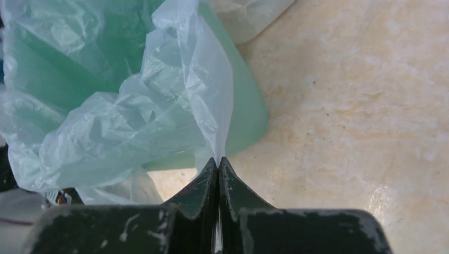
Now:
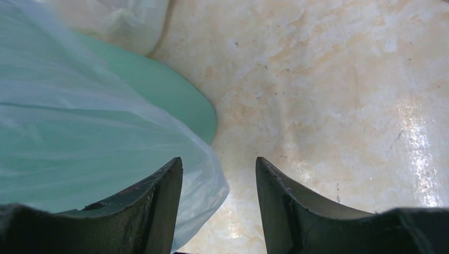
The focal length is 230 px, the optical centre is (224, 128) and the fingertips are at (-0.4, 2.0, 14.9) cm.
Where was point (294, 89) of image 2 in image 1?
[340, 143]
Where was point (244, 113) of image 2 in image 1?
[290, 138]
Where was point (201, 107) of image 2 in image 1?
[258, 114]
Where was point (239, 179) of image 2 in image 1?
[256, 185]
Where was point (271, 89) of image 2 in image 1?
[323, 133]
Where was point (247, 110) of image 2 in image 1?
[294, 137]
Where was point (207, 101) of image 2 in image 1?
[265, 111]
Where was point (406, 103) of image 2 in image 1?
[419, 201]
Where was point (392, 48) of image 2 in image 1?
[430, 158]
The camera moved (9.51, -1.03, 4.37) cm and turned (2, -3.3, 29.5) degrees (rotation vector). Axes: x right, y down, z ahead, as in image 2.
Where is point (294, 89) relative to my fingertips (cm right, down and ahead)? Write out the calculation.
Match in image 1: (340, 143)
Lens distortion: small
Corrected for the turn = (340, 143) rotated by (-2, 3.3, -29.5) degrees = (350, 87)
Parallax in x = 350 − 294 = 56 px
Pixels from centre = 350 − 224 = 126 px
Depth = (focal length × move right − pixels from centre × move ahead) / parallax = (230 × 9.51 − 126 × 4.37) / 56 = (2187.3 − 550.62) / 56 = 1636.68 / 56 = 29.2 cm
Right of the camera = (x − centre x) × depth / focal length = (294 − 224) × 29.2 / 230 = 8.9 cm
Down from the camera = (y − centre y) × depth / focal length = (89 − 128) × 29.2 / 230 = -5.0 cm
Offset = (right, down, depth) − fingertips = (8.9, -5.0, 29.2) − (-0.4, 2.0, 14.9) = (9.3, -7.0, 14.3) cm
If I closed now, would that point be between the fingertips? no
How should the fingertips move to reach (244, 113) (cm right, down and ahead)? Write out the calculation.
Match in image 1: (290, 138)
Lens distortion: small
Corrected for the turn = (290, 138) rotated by (-2, 3.3, -29.5) degrees = (302, 108)
Parallax in x = 302 − 244 = 58 px
Pixels from centre = 302 − 224 = 78 px
Depth = (focal length × move right − pixels from centre × move ahead) / parallax = (230 × 9.51 − 78 × 4.37) / 58 = (2187.3 − 340.86) / 58 = 1846.44 / 58 = 31.8 cm
Right of the camera = (x − centre x) × depth / focal length = (244 − 224) × 31.8 / 230 = 2.8 cm
Down from the camera = (y − centre y) × depth / focal length = (113 − 128) × 31.8 / 230 = -2.1 cm
Offset = (right, down, depth) − fingertips = (2.8, -2.1, 31.8) − (-0.4, 2.0, 14.9) = (3.2, -4.1, 16.9) cm
If I closed now, would that point be between the fingertips? no
